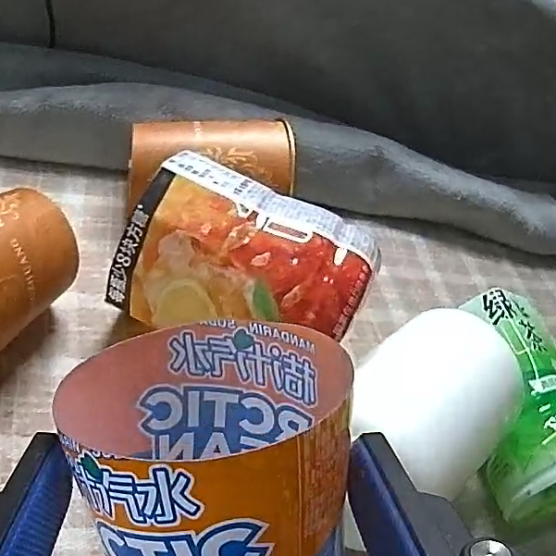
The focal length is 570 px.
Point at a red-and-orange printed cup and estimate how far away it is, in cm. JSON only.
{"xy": [250, 254], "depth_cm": 21.4}
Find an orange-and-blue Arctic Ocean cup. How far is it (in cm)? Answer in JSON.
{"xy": [222, 541], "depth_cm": 9.3}
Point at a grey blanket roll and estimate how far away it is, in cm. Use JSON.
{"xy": [35, 89], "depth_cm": 30.5}
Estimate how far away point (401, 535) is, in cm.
8.5
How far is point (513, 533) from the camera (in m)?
0.24
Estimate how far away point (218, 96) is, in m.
0.36
